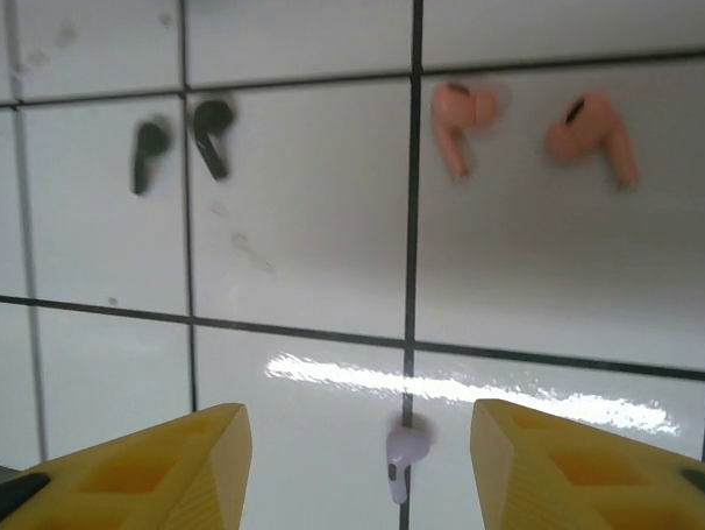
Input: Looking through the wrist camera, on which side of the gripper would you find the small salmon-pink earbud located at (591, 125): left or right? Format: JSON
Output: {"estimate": "right"}
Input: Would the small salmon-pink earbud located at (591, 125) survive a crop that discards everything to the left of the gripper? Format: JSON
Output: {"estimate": "yes"}
